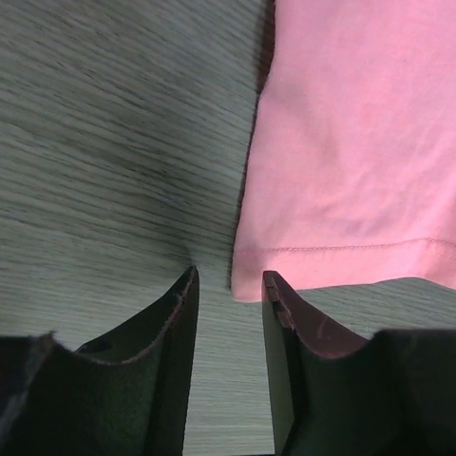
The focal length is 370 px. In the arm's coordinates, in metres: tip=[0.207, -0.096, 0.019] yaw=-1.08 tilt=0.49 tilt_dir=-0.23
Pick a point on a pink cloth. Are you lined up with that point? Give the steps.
Pink cloth: pixel (397, 154)
Going straight down, the gripper lands at: (225, 263)
Gap right in the image ~ 0.075 m
Gap up in the image ~ 0.041 m
Image right, in the arm's axes = (cos(yaw), sin(yaw)) = (cos(-1.08), sin(-1.08)) = (0.471, -0.882)
Image up, in the arm's axes = (-sin(yaw), cos(yaw)) = (0.882, 0.471)
Move = gap right * image right + gap up * image up = 0.075 * (0.471, -0.882) + 0.041 * (0.882, 0.471) = (0.071, -0.047) m
Target = tip + move = (0.207, -0.096) + (0.071, -0.047) = (0.278, -0.143) m
Distance to move = sqrt(0.071**2 + (-0.047)**2) = 0.085 m
Lined up (within 0.02 m)? 0.085 >= 0.02, so no
